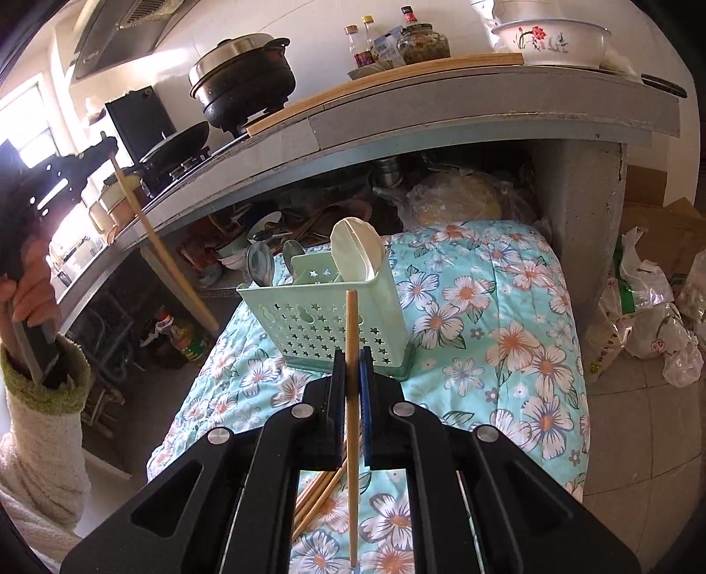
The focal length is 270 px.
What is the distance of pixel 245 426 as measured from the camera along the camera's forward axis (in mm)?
329

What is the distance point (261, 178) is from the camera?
17.42 inches

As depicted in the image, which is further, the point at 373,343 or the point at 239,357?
the point at 239,357

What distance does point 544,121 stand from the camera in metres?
0.24

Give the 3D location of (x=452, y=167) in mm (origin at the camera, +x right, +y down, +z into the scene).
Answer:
(230, -279, 533)

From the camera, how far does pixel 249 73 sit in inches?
18.14

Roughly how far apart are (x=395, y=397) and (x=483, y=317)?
27.0 centimetres

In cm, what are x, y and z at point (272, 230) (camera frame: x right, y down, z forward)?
(-22.1, -17.5, 73.5)

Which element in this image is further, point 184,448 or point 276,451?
point 184,448

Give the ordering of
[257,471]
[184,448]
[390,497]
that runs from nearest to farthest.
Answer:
[257,471]
[390,497]
[184,448]

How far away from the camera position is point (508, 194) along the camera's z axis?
523 mm

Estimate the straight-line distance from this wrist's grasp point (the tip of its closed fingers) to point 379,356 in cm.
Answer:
17.3

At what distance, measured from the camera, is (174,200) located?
1.814 feet

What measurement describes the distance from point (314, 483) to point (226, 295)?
35.12 inches

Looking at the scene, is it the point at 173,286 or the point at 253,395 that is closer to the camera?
the point at 253,395

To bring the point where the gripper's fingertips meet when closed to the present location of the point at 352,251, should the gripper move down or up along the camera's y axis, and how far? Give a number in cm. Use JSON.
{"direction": "up", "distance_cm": 8.0}

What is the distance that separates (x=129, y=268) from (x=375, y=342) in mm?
1675

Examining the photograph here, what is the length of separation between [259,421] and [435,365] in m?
0.24

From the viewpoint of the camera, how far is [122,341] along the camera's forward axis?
44.70 inches

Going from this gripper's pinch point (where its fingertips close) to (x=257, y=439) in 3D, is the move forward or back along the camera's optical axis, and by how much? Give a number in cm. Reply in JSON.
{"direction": "back", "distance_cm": 5.8}

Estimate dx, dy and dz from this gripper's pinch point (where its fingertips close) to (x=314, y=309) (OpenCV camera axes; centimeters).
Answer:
(-3.8, -1.8, 15.2)

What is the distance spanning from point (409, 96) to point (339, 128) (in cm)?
11.2

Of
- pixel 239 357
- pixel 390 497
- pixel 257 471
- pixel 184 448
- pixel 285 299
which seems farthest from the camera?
pixel 239 357

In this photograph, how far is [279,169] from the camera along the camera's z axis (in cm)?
41.7

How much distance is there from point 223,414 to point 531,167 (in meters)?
0.84

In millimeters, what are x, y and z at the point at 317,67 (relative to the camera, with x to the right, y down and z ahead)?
(-110, -768, 689)

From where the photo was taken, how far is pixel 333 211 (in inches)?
31.68
